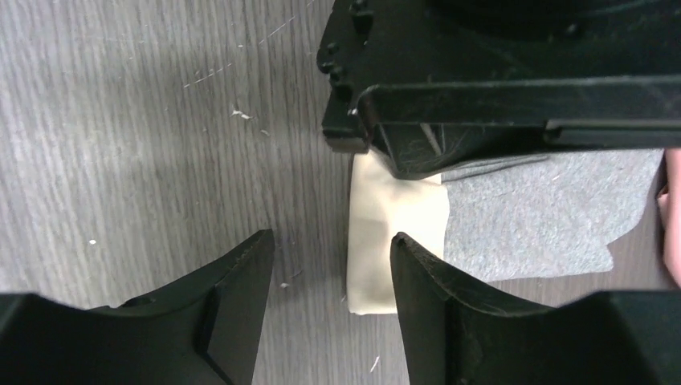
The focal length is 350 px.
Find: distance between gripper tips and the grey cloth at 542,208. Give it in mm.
144
